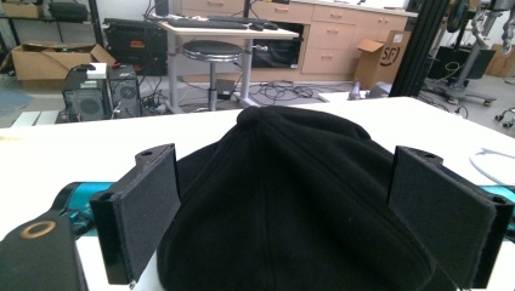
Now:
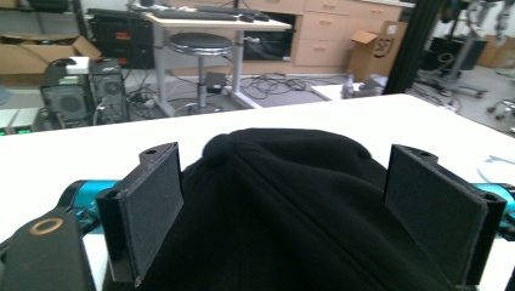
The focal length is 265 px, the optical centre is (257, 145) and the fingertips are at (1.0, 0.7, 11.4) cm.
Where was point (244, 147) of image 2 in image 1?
[270, 116]
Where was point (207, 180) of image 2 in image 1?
[241, 140]
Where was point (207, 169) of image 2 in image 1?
[241, 130]
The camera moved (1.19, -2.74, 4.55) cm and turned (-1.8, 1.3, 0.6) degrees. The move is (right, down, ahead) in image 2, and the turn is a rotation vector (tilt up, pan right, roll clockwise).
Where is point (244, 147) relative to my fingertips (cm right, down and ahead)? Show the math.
Same point in image 1: (270, 116)
Lens distortion: small
Without the rotation = (270, 116) rotated by (1.8, -1.3, -0.6) degrees = (264, 107)
Shift in y = 107 - 147 = -40 px
Pixels from centre = 107 - 145 = -38 px
Depth = (focal length * move down - pixels from centre * move ahead) / shift = (265 * (-2.74) - (-38) * 4.55) / (-40) = (-726.1 - (-172.9)) / (-40) = -553.2 / (-40) = 13.8 cm
Right of the camera = (x - centre x) * depth / focal length = (244 - 257) * 13.8 / 265 = -0.7 cm
Down from the camera = (y - centre y) * depth / focal length = (147 - 145) * 13.8 / 265 = 0.1 cm
Offset = (right, down, depth) - fingertips = (-0.7, 0.1, 13.8) - (1.0, 0.7, 11.4) = (-1.7, -0.6, 2.4) cm
Is that point where the fingertips would close? no
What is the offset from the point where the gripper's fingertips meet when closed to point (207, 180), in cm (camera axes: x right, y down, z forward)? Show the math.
Same point in image 1: (241, 140)
Lens distortion: small
Without the rotation = (241, 140) rotated by (1.8, -1.3, -0.6) degrees = (235, 132)
Shift in y = 132 - 180 = -48 px
Pixels from centre = 132 - 145 = -13 px
Depth = (focal length * move down - pixels from centre * move ahead) / shift = (265 * (-2.74) - (-13) * 4.55) / (-48) = (-726.1 - (-59.15)) / (-48) = -666.95 / (-48) = 13.9 cm
Right of the camera = (x - centre x) * depth / focal length = (207 - 257) * 13.9 / 265 = -2.6 cm
Down from the camera = (y - centre y) * depth / focal length = (180 - 145) * 13.9 / 265 = 1.8 cm
Offset = (right, down, depth) - fingertips = (-2.6, 1.8, 13.9) - (1.0, 0.7, 11.4) = (-3.6, 1.1, 2.5) cm
Is that point where the fingertips would close? no
